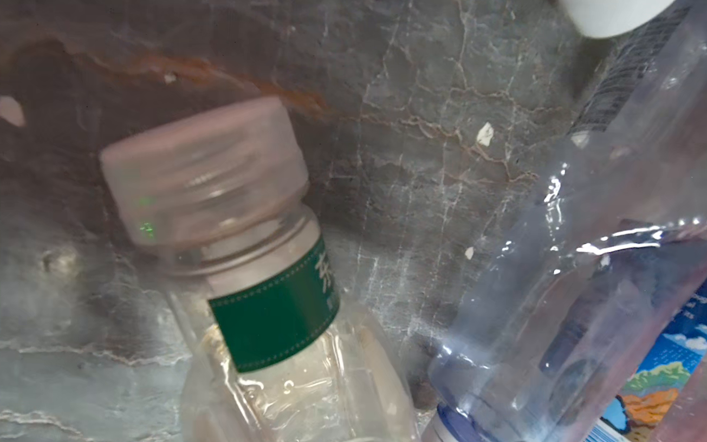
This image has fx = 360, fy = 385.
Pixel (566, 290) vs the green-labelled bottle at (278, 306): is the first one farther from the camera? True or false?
True
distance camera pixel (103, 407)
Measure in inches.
~4.3 in
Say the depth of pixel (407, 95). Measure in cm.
~12.5 cm
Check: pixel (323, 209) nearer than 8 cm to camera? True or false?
False
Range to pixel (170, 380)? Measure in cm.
~11.7 cm
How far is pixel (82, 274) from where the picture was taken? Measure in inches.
~3.9 in
